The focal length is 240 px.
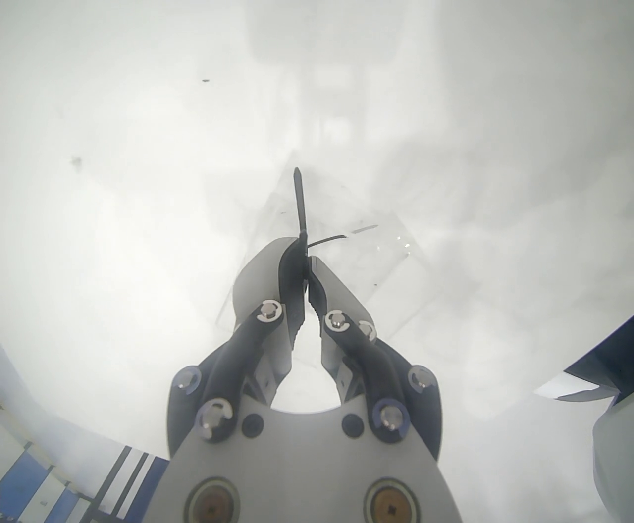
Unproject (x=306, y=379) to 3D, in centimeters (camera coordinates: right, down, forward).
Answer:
(-0.1, 11.8, 23.5)

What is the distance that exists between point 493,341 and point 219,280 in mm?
222

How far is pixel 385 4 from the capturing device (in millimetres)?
93

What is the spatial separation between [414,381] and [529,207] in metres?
0.128

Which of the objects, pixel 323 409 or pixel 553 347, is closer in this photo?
pixel 553 347

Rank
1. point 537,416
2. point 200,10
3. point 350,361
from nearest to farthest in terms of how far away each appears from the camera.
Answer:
point 350,361 → point 200,10 → point 537,416

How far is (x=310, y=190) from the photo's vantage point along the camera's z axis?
0.139m

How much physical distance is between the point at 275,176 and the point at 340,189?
3.8 cm

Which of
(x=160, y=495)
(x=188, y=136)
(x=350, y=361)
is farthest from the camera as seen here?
(x=188, y=136)

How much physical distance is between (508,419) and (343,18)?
1.957m

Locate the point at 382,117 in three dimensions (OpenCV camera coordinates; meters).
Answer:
(0.037, -0.072, 0.116)

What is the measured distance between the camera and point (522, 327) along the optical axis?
0.172 meters

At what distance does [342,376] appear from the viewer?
0.083m

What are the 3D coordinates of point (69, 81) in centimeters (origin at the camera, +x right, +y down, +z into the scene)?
(-13.8, -10.4, 12.1)

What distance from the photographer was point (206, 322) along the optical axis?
210mm

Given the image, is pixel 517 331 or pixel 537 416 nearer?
pixel 517 331

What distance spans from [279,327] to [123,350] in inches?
10.53

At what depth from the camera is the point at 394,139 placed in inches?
4.73

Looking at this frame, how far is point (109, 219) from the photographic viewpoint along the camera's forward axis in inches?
6.55

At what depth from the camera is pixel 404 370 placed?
0.076m

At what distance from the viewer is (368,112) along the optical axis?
11.5cm

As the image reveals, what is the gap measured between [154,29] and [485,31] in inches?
6.13

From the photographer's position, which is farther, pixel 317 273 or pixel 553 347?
pixel 553 347
